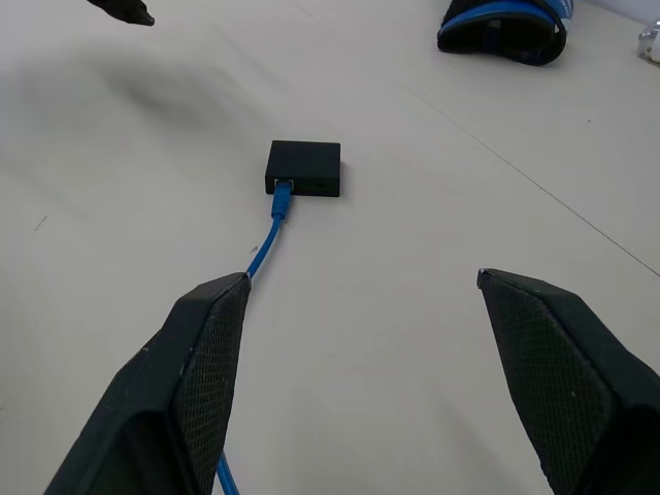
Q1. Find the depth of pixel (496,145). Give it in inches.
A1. Its depth is about 13.7 inches.

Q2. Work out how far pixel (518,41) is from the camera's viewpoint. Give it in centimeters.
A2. Depth: 46.2 centimeters.

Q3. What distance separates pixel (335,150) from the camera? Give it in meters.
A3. That's 0.305 meters.

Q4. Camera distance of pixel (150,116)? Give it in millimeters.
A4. It's about 344 millimeters away.

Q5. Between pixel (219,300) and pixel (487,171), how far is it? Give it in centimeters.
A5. Looks like 29.7 centimeters.

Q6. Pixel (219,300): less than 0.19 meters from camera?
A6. Yes

